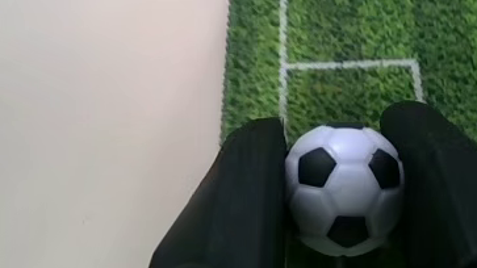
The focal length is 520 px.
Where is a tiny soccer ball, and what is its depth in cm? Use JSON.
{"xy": [344, 187], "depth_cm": 7.7}
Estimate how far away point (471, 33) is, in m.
0.12
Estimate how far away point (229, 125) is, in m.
0.11
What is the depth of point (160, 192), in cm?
10.5
